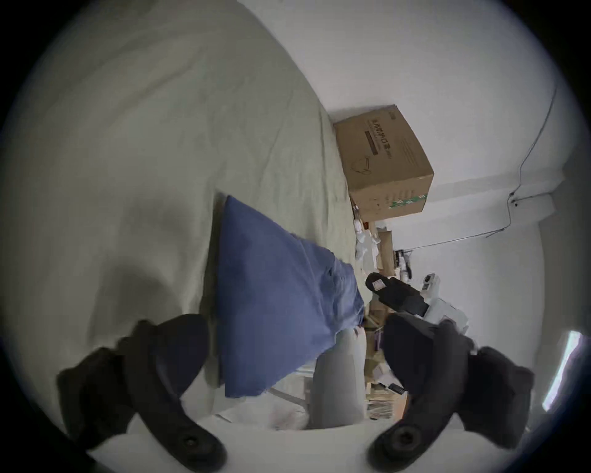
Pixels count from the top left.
Query: Which has more distance from the camera: the spot at column 320, row 182 or the spot at column 146, row 302?
Result: spot at column 320, row 182
Query: Which has more distance from the camera: the spot at column 307, row 139 or the spot at column 400, row 285?
Result: spot at column 307, row 139
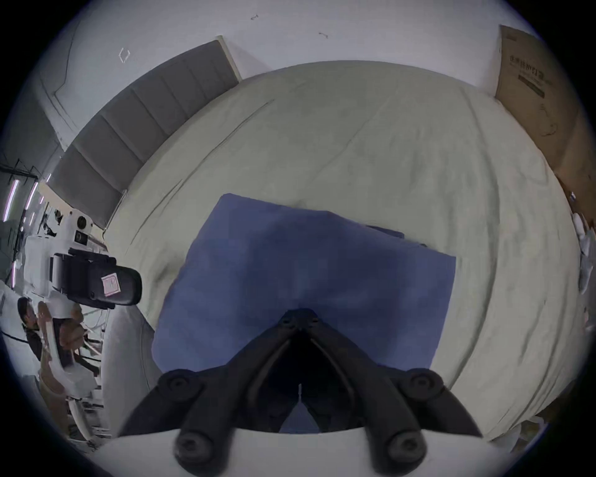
Query: Which has more distance from the camera: the spot at column 302, row 232 or the spot at column 263, row 154?
Result: spot at column 263, row 154
Query: Which has more distance from the camera: the spot at column 430, row 155 or the spot at column 400, row 230?
Result: spot at column 430, row 155
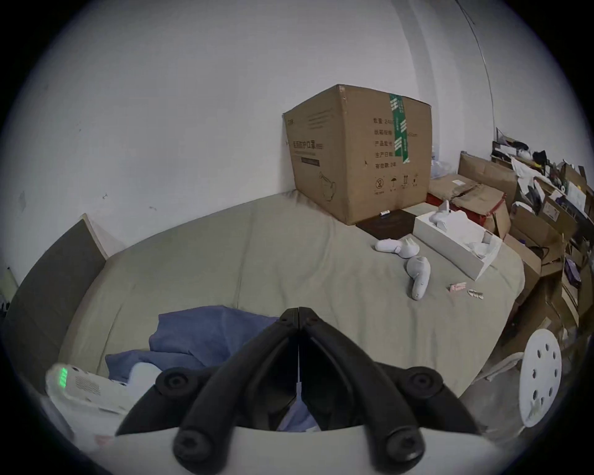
Query: Which has more distance from the camera: the spot at column 320, row 179 or the spot at column 194, row 321?
Result: spot at column 320, row 179
Query: Which has more distance from the camera: the spot at column 294, row 180 or the spot at column 433, row 208?
Result: spot at column 294, row 180
